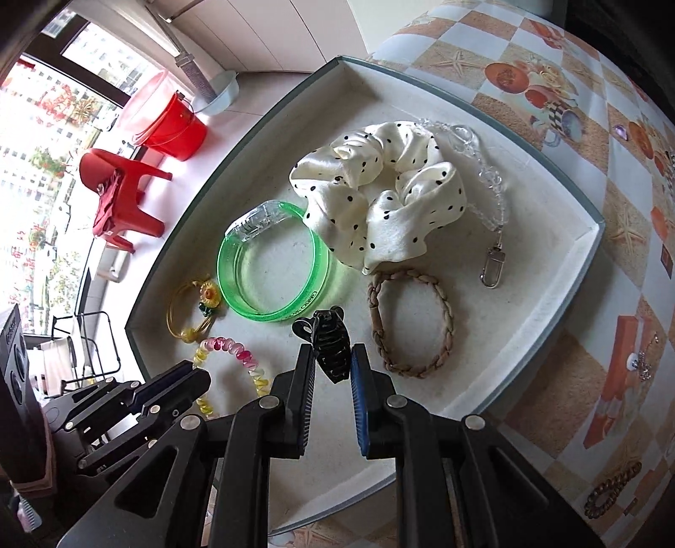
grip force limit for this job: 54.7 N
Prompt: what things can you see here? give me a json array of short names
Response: ["tray", "polka-dot scrunchie", "green bangle", "clear beaded strand", "braided band", "gold band with a round ornament", "pink and yellow bead bracelet", "black shiny clip-like item", "red chair", "red bucket", "patterned tablecloth", "dark bracelet", "gripper"]

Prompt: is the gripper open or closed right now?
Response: it's partly open, with a small gap between the jaws around a black item.

Prompt: Given the polka-dot scrunchie located at (380, 207) and the point at (342, 296), return the one closer to the camera. Answer in a sentence.
Response: Between the polka-dot scrunchie located at (380, 207) and the point at (342, 296), the one that comes first in depth is the polka-dot scrunchie located at (380, 207).

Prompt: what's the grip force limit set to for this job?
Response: the grip force limit is 54.7 N.

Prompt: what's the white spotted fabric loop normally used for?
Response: tying up hair

